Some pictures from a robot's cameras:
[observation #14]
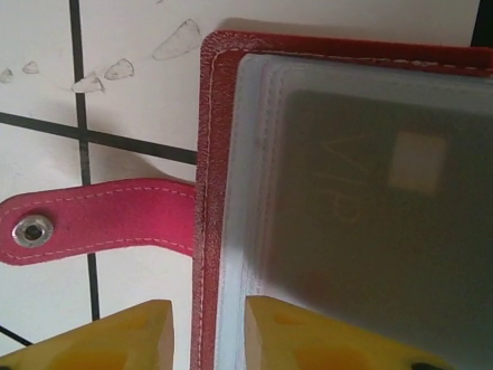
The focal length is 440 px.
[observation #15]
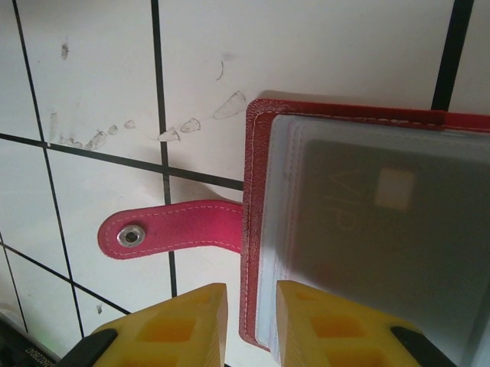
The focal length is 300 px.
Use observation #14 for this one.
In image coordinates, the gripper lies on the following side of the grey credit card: left.
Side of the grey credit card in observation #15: right.
